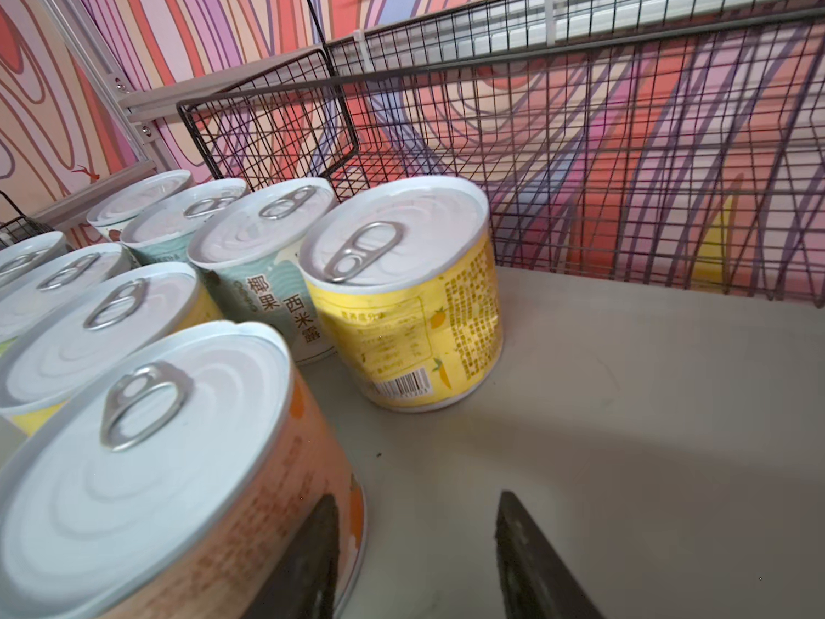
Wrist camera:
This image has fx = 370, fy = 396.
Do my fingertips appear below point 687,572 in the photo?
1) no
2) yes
1
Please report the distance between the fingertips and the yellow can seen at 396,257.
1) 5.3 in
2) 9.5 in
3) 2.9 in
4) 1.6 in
3
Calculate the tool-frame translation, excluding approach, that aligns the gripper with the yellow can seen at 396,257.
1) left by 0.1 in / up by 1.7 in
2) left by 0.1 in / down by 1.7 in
1
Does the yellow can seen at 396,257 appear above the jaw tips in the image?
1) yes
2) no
1
